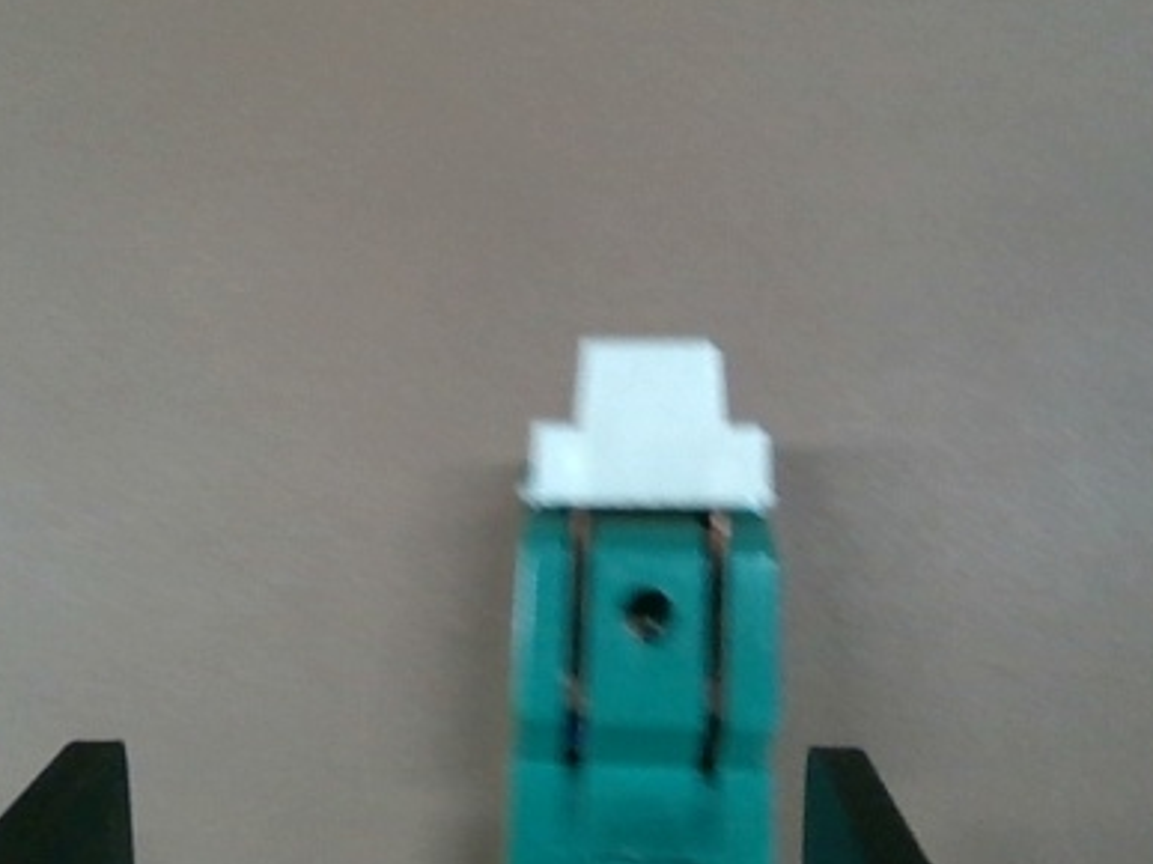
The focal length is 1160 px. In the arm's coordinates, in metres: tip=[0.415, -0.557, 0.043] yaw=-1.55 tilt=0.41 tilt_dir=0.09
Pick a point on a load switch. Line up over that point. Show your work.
Load switch: pixel (645, 844)
Where the gripper would land: (496, 800)
Error right in the image ~ 0.026 m
Error up in the image ~ -0.006 m
Image right, in the arm's axes = (cos(yaw), sin(yaw)) = (cos(-1.55), sin(-1.55)) = (0.021, -1.000)
Image up, in the arm's axes = (-sin(yaw), cos(yaw)) = (1.000, 0.021)
Move = error right * image right + error up * image up = 0.026 * (0.021, -1.000) + (-0.006) * (1.000, 0.021) = (-0.005, -0.026) m
Target = tip + move = (0.415, -0.557) + (-0.005, -0.026) = (0.410, -0.583) m
Distance to move = sqrt((-0.005)**2 + (-0.026)**2) = 0.026 m
Lined up before the move (within 0.02 m)? 0.026 >= 0.02, so no
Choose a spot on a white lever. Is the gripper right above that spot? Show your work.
White lever: pixel (650, 433)
Where the gripper would land: (496, 800)
Error right in the image ~ 0.029 m
Error up in the image ~ 0.057 m
Image right, in the arm's axes = (cos(yaw), sin(yaw)) = (cos(-1.55), sin(-1.55)) = (0.021, -1.000)
Image up, in the arm's axes = (-sin(yaw), cos(yaw)) = (1.000, 0.021)
Move = error right * image right + error up * image up = 0.029 * (0.021, -1.000) + 0.057 * (1.000, 0.021) = (0.058, -0.028) m
Target = tip + move = (0.415, -0.557) + (0.058, -0.028) = (0.473, -0.585) m
Distance to move = sqrt(0.058**2 + (-0.028)**2) = 0.064 m
Lined up (within 0.02 m)? 0.064 >= 0.02, so no
